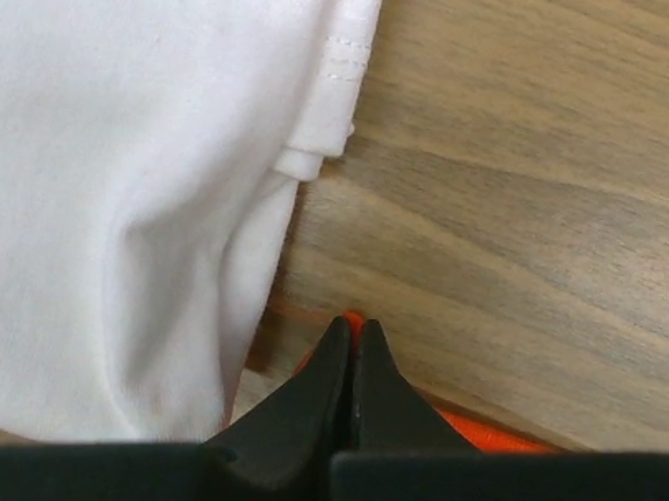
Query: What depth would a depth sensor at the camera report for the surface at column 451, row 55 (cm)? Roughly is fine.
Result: Approximately 14 cm.
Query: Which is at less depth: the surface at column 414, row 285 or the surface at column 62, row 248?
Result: The surface at column 62, row 248.
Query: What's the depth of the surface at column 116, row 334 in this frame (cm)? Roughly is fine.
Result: Approximately 12 cm.
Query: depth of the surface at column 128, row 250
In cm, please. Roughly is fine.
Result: Approximately 11 cm.
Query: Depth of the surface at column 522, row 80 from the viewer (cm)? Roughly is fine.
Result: Approximately 14 cm.
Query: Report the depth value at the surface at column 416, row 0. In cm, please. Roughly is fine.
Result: Approximately 14 cm.
